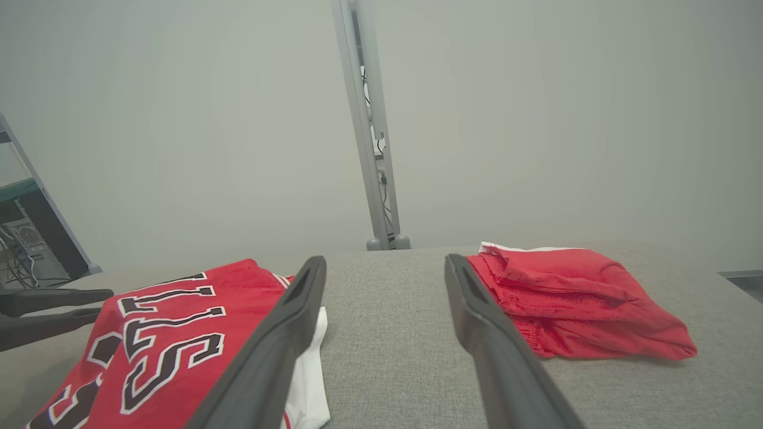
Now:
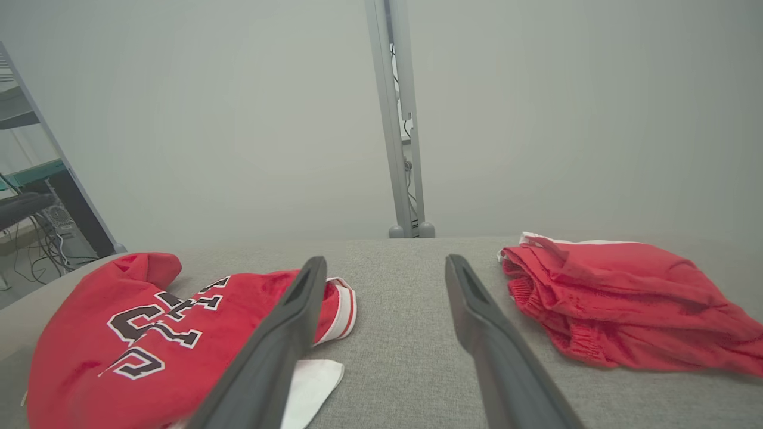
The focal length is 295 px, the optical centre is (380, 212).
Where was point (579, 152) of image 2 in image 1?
[538, 165]
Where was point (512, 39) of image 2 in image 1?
[474, 64]
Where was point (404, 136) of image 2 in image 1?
[377, 151]
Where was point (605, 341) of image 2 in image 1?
[543, 334]
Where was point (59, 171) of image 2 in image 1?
[31, 190]
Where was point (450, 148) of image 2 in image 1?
[421, 163]
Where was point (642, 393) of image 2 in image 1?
[574, 378]
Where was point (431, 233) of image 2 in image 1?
[407, 245]
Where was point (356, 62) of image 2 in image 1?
[331, 85]
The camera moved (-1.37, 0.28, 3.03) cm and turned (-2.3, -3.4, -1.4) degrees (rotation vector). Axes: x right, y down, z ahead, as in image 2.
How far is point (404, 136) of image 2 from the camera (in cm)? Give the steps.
Match in image 1: (377, 151)
Lens distortion: small
Without the rotation = (377, 151) rotated by (2.3, 3.4, 1.4) degrees = (396, 139)
Disparity in x = 396 - 404 = -8 px, too small to triangulate
Depth by eye ~ 66.5 cm
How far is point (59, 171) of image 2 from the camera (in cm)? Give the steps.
Match in image 1: (31, 190)
Lens distortion: too large to triangulate
Depth by eye ~ 105.5 cm
